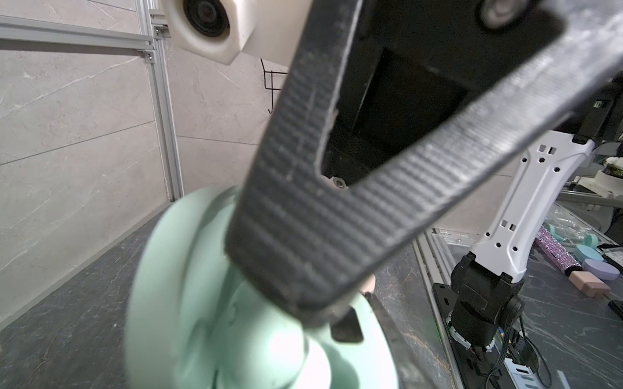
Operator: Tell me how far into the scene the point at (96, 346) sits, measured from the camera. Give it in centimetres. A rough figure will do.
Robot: Around 40 centimetres.
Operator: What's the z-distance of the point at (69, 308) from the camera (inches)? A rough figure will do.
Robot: Around 18 inches.
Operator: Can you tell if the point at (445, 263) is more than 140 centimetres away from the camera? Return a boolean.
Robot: False
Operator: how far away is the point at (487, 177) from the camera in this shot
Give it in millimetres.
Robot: Around 38 millimetres.
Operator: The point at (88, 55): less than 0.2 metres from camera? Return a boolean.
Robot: False
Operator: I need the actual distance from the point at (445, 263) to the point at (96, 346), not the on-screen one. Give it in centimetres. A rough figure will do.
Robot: Around 69 centimetres.
